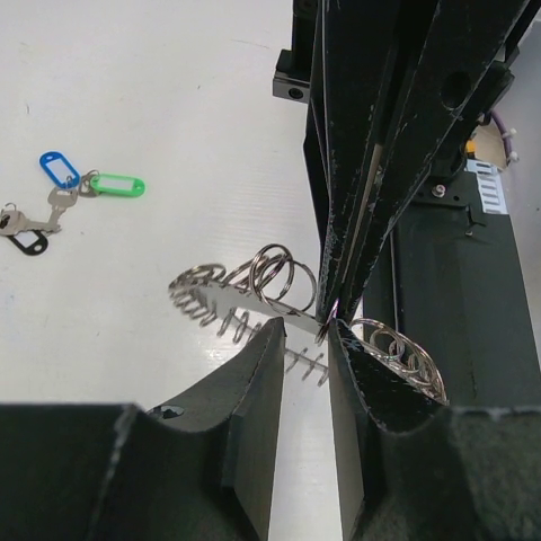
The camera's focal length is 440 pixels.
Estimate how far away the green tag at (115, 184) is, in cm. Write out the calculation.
Physical size ≈ 4.9 cm
Edge pixels: (91, 181), (145, 188)
Apparent size = √((145 − 91)² + (188 − 181)²) = 54 px
Distance = focal length × physical size / apparent size = 440 × 4.9 / 54 = 39.9 cm
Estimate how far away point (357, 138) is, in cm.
12.8
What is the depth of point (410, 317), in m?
0.413
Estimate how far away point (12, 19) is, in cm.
49.1
